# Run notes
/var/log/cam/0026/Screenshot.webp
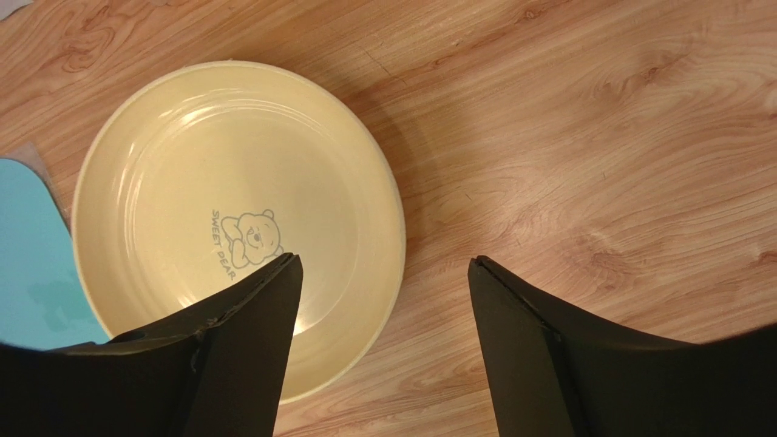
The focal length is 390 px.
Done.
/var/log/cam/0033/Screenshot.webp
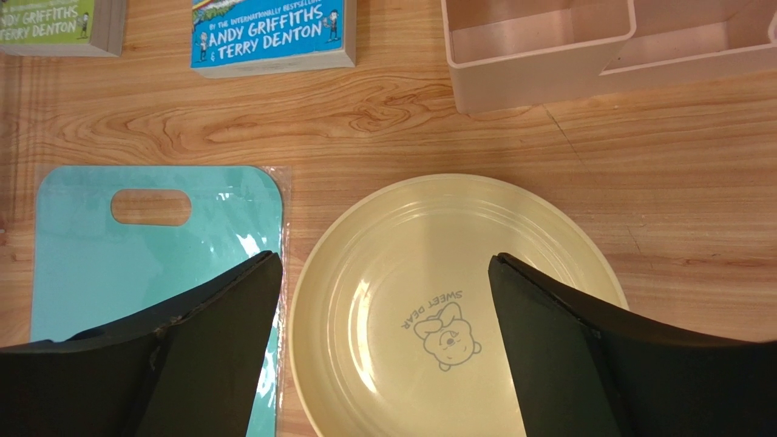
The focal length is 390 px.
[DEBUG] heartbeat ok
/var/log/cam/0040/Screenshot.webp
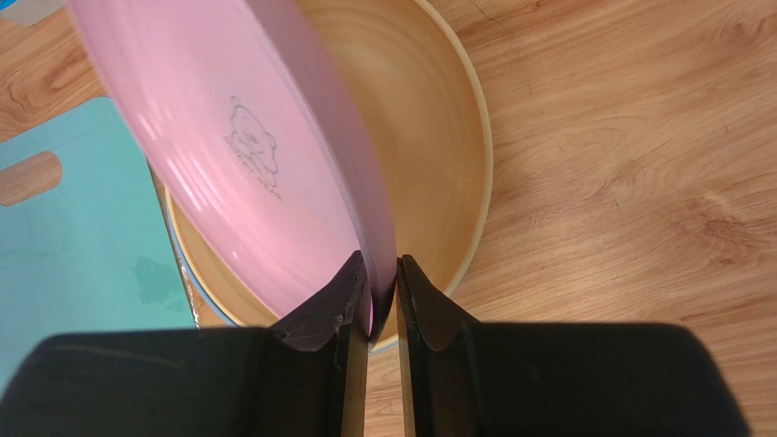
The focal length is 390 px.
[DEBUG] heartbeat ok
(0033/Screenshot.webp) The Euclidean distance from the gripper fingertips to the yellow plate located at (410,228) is 11.8 cm.
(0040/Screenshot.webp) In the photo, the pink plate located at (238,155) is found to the left of the gripper.
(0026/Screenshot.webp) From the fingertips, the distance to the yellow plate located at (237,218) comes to 12.9 cm.
